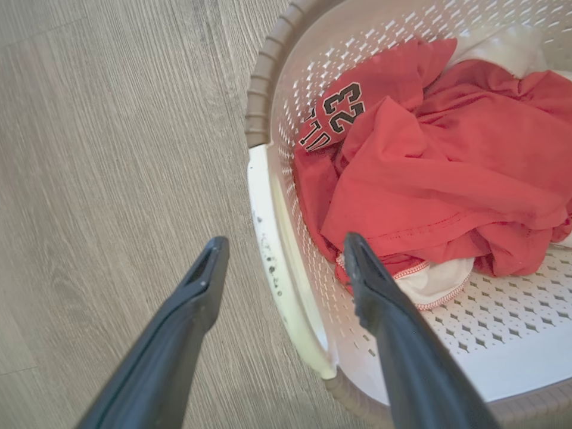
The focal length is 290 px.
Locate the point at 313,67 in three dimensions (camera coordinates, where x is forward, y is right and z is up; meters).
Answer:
(0.171, 0.016, 0.089)

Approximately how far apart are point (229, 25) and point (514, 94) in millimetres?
251

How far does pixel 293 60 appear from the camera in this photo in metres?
0.145

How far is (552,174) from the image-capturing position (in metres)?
0.212

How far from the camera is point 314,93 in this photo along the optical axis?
203 millimetres

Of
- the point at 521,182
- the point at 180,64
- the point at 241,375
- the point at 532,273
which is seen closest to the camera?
the point at 521,182

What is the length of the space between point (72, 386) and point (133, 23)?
0.386 metres

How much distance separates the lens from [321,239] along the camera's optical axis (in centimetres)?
24.7

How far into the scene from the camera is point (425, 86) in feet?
0.712

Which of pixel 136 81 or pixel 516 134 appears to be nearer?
pixel 516 134

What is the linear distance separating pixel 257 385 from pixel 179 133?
0.902 feet

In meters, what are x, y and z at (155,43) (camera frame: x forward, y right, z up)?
(0.267, -0.123, 0.160)

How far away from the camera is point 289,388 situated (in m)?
0.320

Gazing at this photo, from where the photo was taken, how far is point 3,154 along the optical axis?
283mm

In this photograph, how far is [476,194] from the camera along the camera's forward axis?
196mm

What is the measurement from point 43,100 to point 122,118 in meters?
0.082

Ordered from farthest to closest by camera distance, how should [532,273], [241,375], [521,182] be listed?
[241,375] → [532,273] → [521,182]

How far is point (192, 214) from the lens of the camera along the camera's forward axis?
288 mm

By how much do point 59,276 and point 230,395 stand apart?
0.717 ft

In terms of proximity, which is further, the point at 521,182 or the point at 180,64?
the point at 180,64

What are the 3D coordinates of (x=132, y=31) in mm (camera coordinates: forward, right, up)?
(265, -144, 172)

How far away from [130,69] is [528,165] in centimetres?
35.1

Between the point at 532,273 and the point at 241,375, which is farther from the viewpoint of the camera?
the point at 241,375
